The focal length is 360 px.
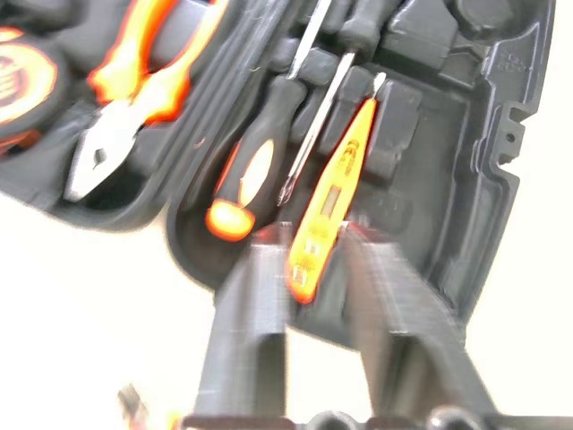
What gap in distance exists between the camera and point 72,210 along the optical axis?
5.95 inches

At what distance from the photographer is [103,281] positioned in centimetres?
15.6

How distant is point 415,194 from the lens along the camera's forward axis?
0.181 meters

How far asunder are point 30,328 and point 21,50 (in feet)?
0.433

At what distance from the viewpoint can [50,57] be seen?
16.9 cm

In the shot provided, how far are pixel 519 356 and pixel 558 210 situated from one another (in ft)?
0.272

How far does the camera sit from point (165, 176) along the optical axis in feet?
0.506

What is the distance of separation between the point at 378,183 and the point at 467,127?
0.062 meters

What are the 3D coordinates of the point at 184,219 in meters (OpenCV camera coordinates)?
(-0.044, 0.002, 0.153)

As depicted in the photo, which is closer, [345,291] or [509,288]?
[345,291]

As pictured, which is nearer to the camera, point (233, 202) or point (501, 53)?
point (233, 202)

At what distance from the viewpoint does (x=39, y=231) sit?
15.8 cm

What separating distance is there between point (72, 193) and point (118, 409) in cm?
9.4

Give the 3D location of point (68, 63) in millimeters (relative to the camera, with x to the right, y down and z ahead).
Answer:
(-106, -74, 170)

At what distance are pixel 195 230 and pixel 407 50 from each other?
0.145 metres

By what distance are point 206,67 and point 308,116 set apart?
5.4 centimetres

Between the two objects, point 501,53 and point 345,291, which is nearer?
point 345,291

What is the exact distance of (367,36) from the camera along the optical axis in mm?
182

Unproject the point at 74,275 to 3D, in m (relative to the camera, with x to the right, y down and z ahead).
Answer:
(-0.094, 0.026, 0.156)

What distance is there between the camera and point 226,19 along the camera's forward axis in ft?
0.575

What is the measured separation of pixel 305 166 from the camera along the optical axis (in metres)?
0.171
